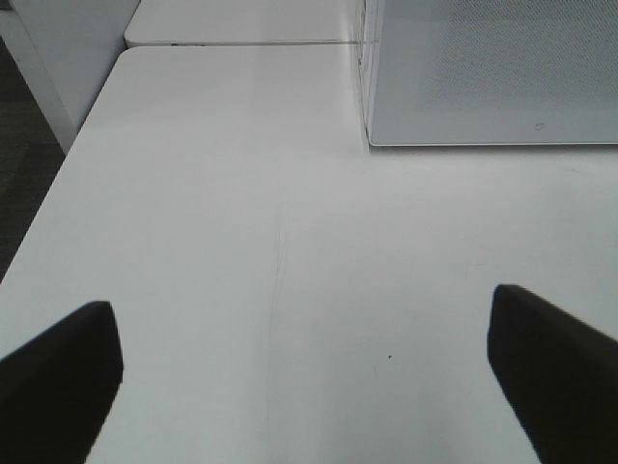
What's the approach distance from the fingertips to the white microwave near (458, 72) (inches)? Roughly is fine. 15 inches
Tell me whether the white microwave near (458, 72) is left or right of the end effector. Right
